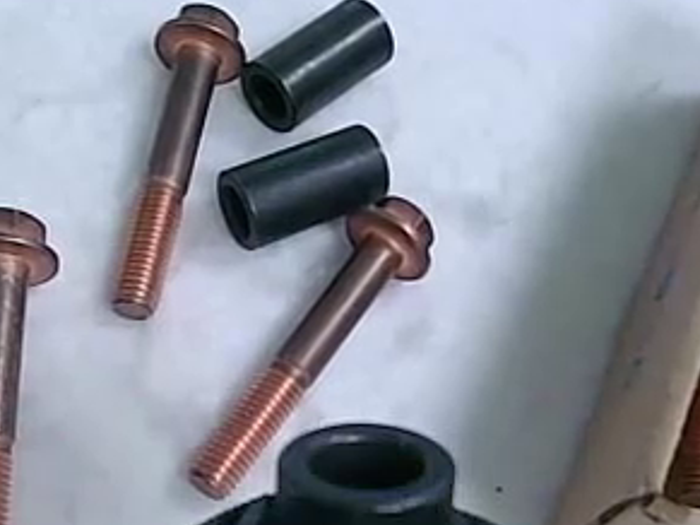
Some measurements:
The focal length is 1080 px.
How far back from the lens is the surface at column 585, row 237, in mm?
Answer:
Approximately 264 mm.
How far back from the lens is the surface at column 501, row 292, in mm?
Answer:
Approximately 250 mm.
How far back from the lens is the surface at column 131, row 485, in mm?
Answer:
Approximately 210 mm.
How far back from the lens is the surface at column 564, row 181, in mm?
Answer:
Approximately 272 mm.
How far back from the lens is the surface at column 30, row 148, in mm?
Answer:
Approximately 247 mm.
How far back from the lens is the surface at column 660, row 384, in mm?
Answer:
Approximately 189 mm.
